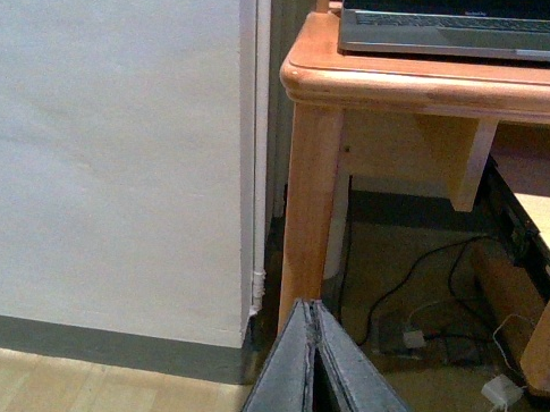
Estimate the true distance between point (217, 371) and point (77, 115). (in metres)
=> Somewhere around 0.608 m.
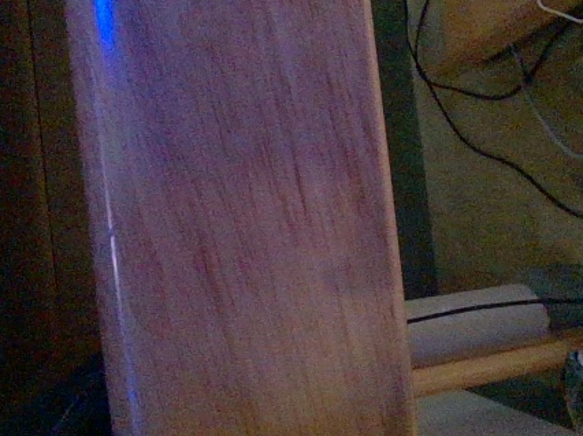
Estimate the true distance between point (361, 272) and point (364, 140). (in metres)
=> Somewhere around 0.020 m.
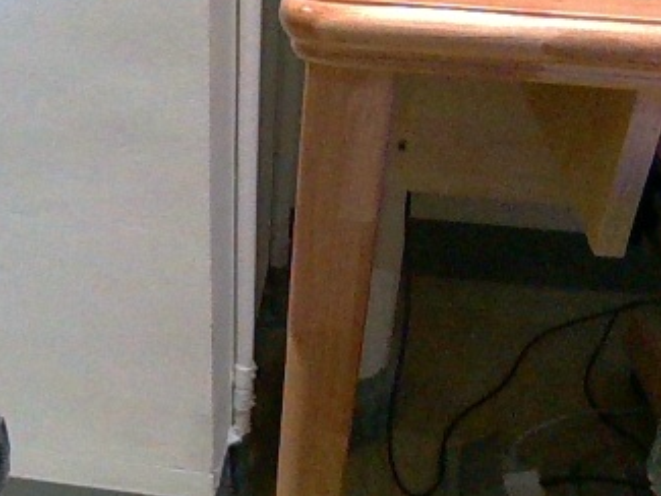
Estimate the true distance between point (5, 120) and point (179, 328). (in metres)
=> Somewhere around 0.256 m.
